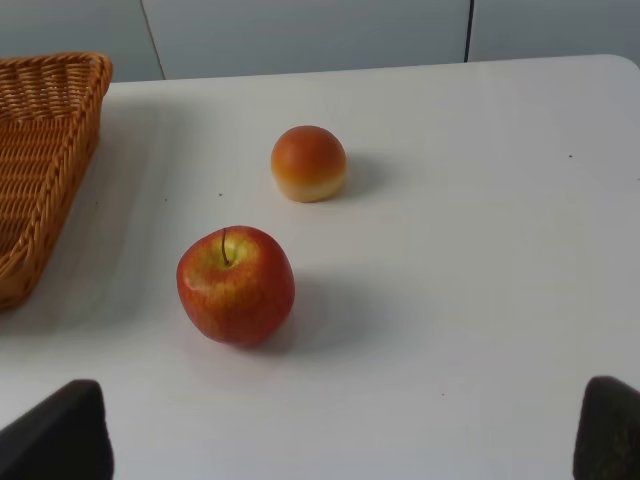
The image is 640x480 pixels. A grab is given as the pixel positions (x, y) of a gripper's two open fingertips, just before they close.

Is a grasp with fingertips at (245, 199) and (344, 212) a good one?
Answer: No

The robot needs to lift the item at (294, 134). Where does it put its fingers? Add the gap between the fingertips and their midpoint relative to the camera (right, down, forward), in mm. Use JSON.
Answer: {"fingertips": [[264, 170], [353, 168]], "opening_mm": 79, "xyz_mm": [-8, -66, 529]}

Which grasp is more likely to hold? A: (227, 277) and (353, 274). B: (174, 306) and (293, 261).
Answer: B

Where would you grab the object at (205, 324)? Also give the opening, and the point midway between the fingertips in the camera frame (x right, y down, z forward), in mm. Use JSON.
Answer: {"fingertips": [[173, 305], [298, 268]], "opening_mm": 90, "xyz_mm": [-56, 30, 421]}

